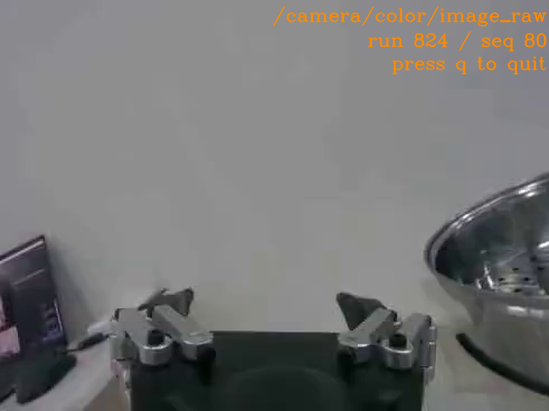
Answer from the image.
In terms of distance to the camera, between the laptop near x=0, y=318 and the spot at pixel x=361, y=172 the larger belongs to the laptop near x=0, y=318.
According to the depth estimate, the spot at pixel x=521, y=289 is 15.1 inches from the camera.
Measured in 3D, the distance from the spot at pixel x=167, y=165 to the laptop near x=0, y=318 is 20.9 inches.
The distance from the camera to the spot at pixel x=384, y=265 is 27.4 inches.
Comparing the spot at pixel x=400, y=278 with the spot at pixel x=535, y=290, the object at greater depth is the spot at pixel x=400, y=278.
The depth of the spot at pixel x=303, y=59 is 27.0 inches.
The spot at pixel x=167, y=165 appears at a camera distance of 29.6 inches.
